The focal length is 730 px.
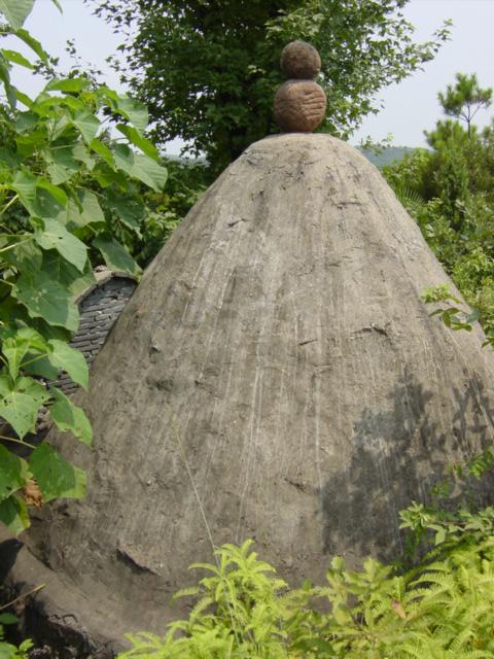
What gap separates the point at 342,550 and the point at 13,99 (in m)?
2.15

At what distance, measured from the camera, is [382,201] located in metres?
3.29

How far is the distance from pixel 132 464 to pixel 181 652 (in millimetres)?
884

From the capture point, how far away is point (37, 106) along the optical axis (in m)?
2.88

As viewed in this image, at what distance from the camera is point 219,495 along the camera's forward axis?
2725mm

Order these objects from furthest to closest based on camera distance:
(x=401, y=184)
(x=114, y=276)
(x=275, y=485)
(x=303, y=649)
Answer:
(x=401, y=184), (x=114, y=276), (x=275, y=485), (x=303, y=649)

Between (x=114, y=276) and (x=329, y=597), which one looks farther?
(x=114, y=276)

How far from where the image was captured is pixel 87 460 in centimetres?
301

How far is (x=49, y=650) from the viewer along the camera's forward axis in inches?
107

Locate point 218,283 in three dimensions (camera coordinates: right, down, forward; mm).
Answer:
(-119, -192, 3057)

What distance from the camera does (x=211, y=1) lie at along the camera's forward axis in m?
9.38

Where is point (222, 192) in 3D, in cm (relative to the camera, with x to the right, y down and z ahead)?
(-11, -63, 332)

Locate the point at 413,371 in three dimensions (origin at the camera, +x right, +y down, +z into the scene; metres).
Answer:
(0.66, 0.16, 2.89)

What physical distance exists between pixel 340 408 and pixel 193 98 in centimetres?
751

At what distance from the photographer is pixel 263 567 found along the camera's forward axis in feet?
7.74

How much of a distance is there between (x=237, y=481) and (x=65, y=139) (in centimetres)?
153

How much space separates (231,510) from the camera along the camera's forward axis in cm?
270

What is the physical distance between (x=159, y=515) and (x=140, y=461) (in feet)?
0.75

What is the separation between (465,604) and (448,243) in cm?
574

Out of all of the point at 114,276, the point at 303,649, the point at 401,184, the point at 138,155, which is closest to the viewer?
the point at 303,649

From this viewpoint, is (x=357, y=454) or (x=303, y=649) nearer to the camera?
(x=303, y=649)

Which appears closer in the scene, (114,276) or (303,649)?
(303,649)

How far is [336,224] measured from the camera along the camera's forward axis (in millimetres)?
3100
